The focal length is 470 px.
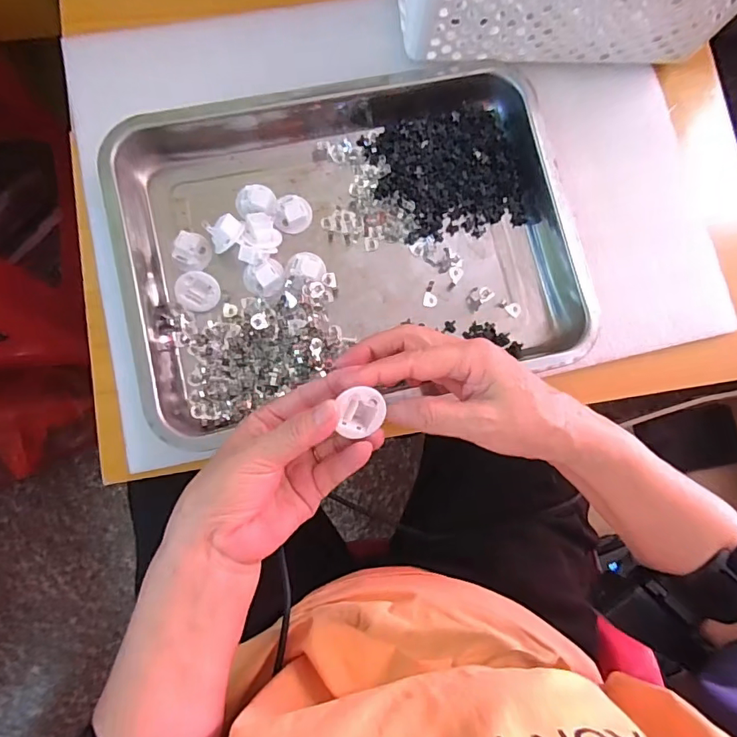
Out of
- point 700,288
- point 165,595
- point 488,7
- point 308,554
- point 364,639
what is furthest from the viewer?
point 308,554

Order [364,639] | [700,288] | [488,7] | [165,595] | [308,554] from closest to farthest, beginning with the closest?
[165,595] → [364,639] → [488,7] → [700,288] → [308,554]

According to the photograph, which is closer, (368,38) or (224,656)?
(224,656)

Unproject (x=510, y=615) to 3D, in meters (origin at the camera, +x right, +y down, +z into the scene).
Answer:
(0.122, 0.212, 0.406)

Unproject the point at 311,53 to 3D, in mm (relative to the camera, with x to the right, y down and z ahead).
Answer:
(-58, -320, 481)

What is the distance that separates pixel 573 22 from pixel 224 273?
1.226 feet

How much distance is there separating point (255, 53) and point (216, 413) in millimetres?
361

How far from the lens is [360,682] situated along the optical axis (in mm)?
321

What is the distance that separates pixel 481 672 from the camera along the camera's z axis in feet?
0.890

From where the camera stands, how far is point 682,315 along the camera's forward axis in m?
0.442

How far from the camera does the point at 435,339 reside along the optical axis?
0.323 metres

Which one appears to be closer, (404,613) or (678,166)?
(404,613)

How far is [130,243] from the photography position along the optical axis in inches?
15.49

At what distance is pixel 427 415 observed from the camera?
291 millimetres

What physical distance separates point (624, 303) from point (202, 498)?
399mm

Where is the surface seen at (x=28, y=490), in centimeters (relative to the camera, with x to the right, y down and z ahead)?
(-76.1, 27.3, 106.1)

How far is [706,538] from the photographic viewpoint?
30.1cm

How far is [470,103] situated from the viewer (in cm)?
44.0

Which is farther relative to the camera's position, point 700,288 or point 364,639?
point 700,288

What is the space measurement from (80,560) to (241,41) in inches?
41.83

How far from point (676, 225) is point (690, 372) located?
14.8 cm

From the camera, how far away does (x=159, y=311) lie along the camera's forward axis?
15.82 inches

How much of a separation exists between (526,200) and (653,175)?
0.471 feet
